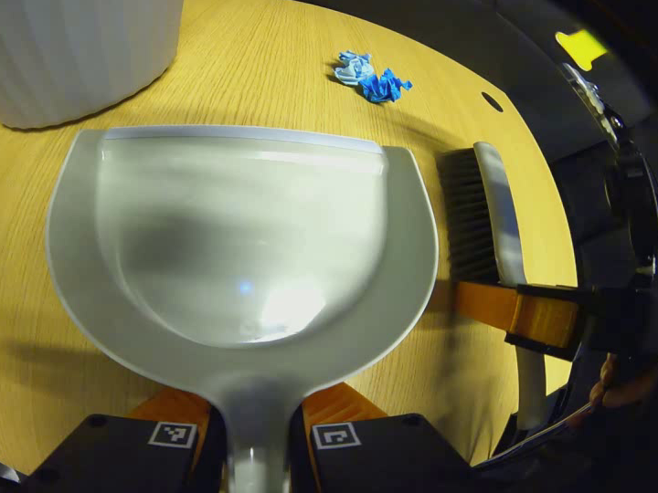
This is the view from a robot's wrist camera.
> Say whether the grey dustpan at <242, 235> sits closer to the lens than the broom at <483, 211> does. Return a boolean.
true
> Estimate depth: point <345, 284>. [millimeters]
172mm
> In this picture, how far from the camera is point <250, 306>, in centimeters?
15.1cm
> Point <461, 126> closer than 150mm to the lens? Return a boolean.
false
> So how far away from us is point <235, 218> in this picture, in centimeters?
15.9cm
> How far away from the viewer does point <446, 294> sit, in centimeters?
22.5cm
